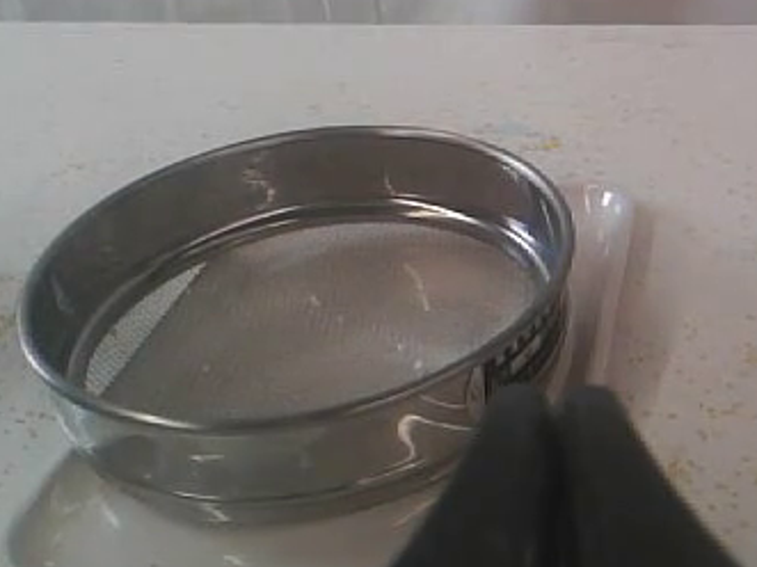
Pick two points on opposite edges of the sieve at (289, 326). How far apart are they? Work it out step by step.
Real size ≈ 18.5 cm
Endpoints: (44, 381), (571, 264)
Size in pixels = √((571 − 44)² + (381 − 264)²) = 540 px
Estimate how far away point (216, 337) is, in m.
0.477
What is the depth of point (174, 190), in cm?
49.9
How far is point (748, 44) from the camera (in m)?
0.714
